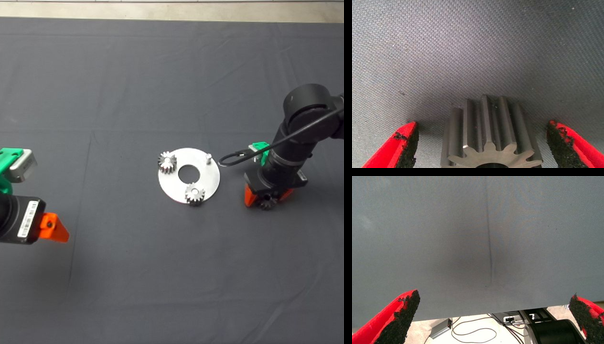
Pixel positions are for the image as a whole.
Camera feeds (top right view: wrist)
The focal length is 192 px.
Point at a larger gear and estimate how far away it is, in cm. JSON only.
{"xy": [491, 161], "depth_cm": 7.3}
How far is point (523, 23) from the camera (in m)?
0.07
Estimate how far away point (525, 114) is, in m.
0.09
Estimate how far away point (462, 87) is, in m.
0.08
